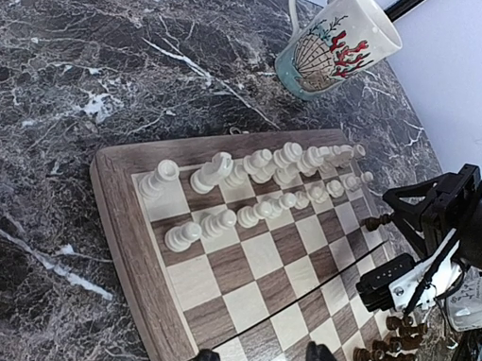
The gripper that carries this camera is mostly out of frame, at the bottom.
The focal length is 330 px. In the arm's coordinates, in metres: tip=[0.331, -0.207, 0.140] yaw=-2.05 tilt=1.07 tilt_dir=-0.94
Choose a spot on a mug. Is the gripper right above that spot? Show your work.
Mug: at (352, 35)
Where the gripper would land: (150, 349)
Offset right in the image ≈ 0.130 m
Offset up in the image ≈ 0.283 m
Image right, in the arm's axes = (cos(yaw), sin(yaw)) = (cos(-2.05), sin(-2.05)) = (-0.461, -0.887)
Image up, in the arm's axes = (-sin(yaw), cos(yaw)) = (0.887, -0.461)
Move = offset right × image right + offset up × image up = 0.130 × (-0.461, -0.887) + 0.283 × (0.887, -0.461) = (0.191, -0.246) m
New position = tip + move = (0.331, -0.207) + (0.191, -0.246) = (0.522, -0.453) m
Length of the move = √(0.191² + (-0.246)²) = 0.311 m
Lined up (within 0.02 m)? 0.311 ≥ 0.02, so no
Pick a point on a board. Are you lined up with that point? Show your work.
Board: at (250, 293)
Where the gripper would land: (150, 349)
Offset right in the image ≈ 0.068 m
Offset up in the image ≈ 0.042 m
Image right, in the arm's axes = (cos(yaw), sin(yaw)) = (cos(-2.05), sin(-2.05)) = (-0.461, -0.887)
Image up, in the arm's axes = (-sin(yaw), cos(yaw)) = (0.887, -0.461)
Move = offset right × image right + offset up × image up = 0.068 × (-0.461, -0.887) + 0.042 × (0.887, -0.461) = (0.006, -0.080) m
New position = tip + move = (0.331, -0.207) + (0.006, -0.080) = (0.337, -0.287) m
Length of the move = √(0.006² + (-0.080)²) = 0.080 m
Lined up (within 0.02 m)? 0.080 ≥ 0.02, so no
